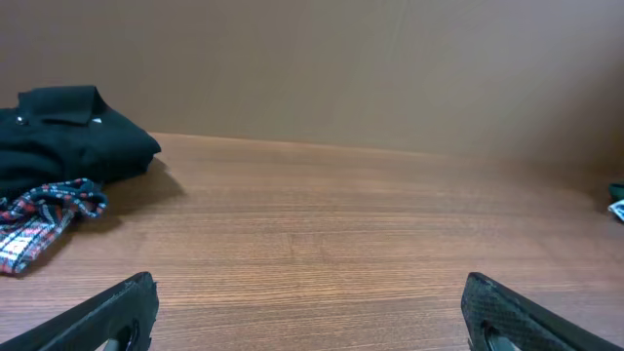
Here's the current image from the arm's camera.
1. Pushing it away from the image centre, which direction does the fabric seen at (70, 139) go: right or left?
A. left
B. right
A
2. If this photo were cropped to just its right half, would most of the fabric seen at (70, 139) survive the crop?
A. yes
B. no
B
